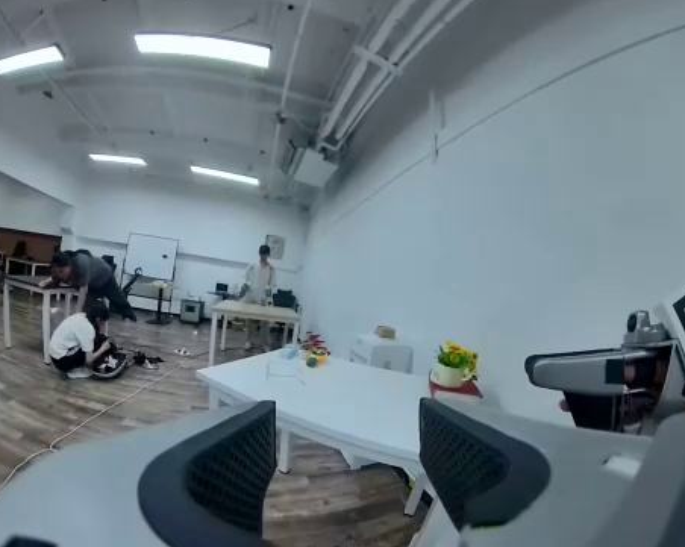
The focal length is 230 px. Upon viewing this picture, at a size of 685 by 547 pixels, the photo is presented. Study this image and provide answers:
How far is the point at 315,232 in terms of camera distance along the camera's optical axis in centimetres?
461.6

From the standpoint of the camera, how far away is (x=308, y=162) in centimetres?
323.3

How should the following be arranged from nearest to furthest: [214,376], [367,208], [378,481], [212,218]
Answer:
1. [214,376]
2. [378,481]
3. [367,208]
4. [212,218]

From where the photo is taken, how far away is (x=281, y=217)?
5584 millimetres

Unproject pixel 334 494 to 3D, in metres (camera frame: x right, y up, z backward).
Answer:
(-0.060, -1.230, -0.963)

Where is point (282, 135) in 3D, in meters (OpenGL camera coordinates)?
(-0.965, 2.210, -3.337)

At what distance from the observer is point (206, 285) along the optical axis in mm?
4874

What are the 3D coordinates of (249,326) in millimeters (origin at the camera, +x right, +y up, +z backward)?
(-1557, -874, -3626)

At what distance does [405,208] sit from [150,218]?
18.386 ft

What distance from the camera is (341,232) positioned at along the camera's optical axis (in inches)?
121.34

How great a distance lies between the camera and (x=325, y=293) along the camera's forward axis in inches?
132.54

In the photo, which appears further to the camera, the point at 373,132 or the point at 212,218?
the point at 212,218

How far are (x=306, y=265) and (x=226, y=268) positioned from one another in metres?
1.93

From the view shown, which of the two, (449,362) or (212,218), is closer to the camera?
(449,362)

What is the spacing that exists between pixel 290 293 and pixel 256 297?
1.99m

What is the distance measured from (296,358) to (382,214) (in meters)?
1.51

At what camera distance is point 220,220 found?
500.9 cm

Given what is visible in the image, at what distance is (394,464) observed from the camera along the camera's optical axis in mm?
436

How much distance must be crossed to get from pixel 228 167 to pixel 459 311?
200.26 inches

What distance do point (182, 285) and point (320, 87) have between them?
477.9 centimetres

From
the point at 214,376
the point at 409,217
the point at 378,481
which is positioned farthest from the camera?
the point at 409,217

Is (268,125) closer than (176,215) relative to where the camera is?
Yes

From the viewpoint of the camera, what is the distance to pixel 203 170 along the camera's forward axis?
12.185 feet
